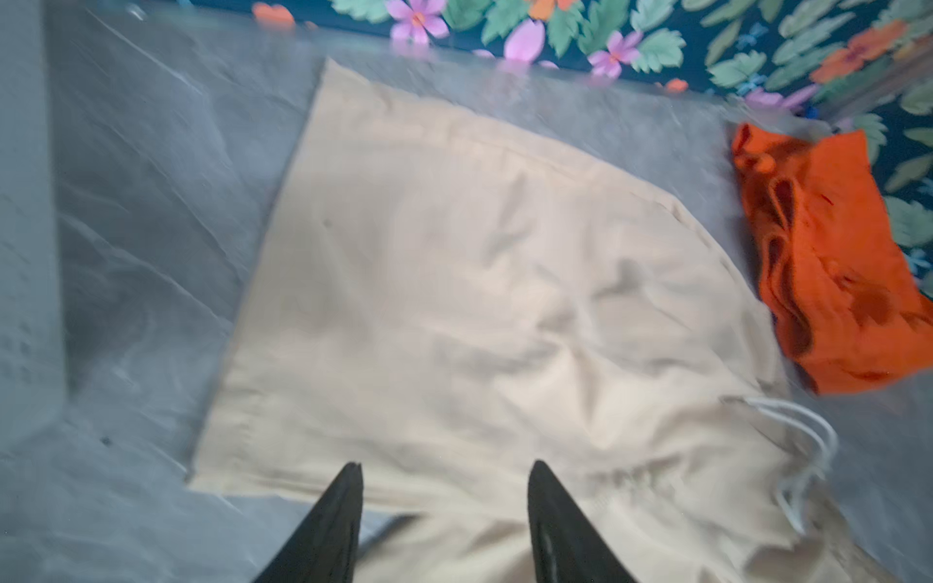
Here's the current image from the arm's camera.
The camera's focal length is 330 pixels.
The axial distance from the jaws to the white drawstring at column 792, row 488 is 13.7 centimeters.
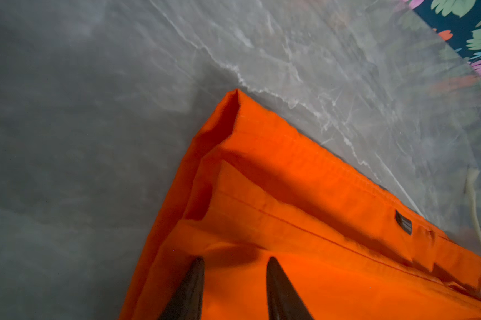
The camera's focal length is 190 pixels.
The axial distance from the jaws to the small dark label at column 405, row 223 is 8.2 centimeters.
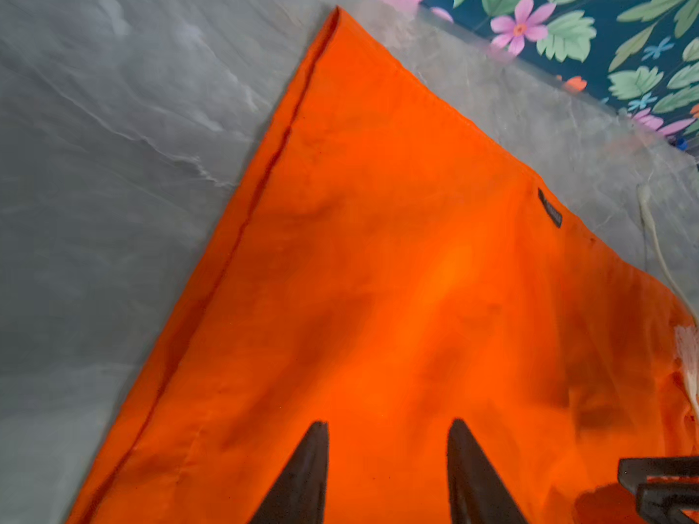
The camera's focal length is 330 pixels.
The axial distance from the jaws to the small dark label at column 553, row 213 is 20.9 centimeters.
